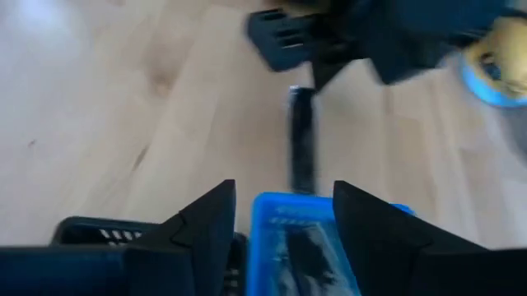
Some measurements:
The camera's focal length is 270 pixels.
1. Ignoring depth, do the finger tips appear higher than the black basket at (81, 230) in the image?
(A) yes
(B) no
(A)
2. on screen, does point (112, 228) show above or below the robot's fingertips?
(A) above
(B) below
(B)
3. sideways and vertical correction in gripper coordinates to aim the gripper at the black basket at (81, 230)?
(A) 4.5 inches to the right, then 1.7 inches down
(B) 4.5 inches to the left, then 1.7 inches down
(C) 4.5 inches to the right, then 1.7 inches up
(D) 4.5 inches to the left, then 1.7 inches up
(B)
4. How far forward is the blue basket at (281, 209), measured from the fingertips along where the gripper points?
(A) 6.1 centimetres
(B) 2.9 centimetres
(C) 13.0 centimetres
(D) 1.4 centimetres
(A)
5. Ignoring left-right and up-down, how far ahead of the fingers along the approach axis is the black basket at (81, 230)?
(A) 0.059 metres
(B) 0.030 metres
(B)
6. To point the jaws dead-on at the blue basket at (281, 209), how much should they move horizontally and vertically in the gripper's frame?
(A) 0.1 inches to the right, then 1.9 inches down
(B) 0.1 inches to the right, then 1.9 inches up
(A)
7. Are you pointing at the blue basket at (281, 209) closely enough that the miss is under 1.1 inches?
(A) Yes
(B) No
(B)
